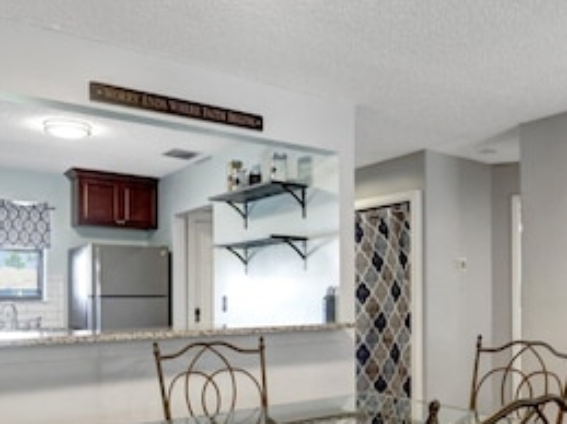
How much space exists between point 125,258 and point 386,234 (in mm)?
2342

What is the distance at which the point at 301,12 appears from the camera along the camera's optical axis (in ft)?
9.08

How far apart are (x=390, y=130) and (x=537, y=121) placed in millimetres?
1043

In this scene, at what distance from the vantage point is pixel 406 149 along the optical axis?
5.18 metres

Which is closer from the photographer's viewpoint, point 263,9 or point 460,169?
point 263,9

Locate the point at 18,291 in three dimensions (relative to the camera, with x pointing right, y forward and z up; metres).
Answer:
(-2.29, 5.66, -0.75)

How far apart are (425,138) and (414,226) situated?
79 centimetres

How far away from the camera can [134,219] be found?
235 inches

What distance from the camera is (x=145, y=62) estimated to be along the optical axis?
3.25 meters

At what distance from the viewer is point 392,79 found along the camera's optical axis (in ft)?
11.6

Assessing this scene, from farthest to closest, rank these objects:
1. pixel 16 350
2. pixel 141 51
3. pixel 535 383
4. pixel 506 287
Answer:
pixel 506 287, pixel 535 383, pixel 141 51, pixel 16 350

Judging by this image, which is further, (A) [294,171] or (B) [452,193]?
(B) [452,193]

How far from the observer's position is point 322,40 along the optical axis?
3039mm

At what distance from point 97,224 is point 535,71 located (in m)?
4.04

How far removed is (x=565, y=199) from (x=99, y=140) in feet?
11.0

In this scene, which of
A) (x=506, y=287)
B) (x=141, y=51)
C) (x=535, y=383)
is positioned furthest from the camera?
(x=506, y=287)

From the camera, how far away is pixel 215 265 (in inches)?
220

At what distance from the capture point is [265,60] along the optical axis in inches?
130

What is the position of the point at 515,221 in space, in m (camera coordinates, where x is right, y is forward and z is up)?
(2.14, 5.35, -0.10)

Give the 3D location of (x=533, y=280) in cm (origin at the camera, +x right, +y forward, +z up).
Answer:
(175, 401, -48)

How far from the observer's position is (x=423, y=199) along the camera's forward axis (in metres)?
5.14

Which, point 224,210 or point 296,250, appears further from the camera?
point 224,210

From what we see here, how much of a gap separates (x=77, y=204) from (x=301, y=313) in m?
2.48
